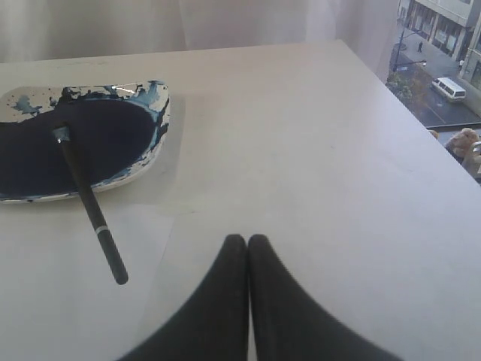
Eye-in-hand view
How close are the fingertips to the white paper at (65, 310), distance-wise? 21.7 centimetres.
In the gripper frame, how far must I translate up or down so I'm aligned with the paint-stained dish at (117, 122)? Down 4.2 centimetres.
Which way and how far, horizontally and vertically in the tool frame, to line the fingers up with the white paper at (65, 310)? Left 12.9 centimetres / down 12.4 centimetres.
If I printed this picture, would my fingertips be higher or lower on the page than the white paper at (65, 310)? Higher.
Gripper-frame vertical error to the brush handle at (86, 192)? Down 7.2 centimetres.
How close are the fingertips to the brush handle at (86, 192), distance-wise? 26.8 centimetres.
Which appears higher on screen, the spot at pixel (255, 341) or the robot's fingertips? The robot's fingertips.
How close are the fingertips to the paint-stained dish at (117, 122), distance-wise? 40.0 centimetres.
